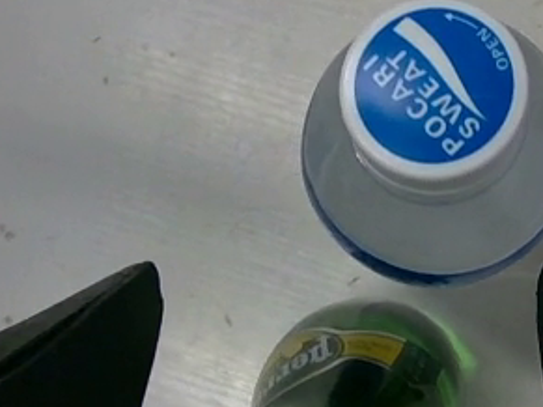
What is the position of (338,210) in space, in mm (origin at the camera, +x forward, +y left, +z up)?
(153, -14, -1)

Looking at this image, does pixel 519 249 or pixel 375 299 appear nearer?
pixel 519 249

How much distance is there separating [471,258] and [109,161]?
0.770 feet

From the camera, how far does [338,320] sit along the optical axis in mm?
227

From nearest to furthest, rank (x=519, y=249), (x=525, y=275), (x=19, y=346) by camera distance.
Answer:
(x=19, y=346) < (x=519, y=249) < (x=525, y=275)

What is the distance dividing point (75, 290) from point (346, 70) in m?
0.262

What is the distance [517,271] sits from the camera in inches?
11.77

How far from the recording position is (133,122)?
0.348 metres

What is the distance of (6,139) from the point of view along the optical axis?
36.4cm

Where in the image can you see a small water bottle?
(439, 144)

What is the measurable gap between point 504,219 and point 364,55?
49 millimetres

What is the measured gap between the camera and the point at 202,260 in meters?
0.334

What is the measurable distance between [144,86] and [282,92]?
0.065m

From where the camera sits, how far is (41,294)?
35.2 centimetres

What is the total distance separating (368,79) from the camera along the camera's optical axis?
111mm

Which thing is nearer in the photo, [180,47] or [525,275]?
[525,275]

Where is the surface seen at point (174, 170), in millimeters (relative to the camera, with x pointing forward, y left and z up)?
(341, 43, 15)

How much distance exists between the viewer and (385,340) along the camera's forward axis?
0.207 metres
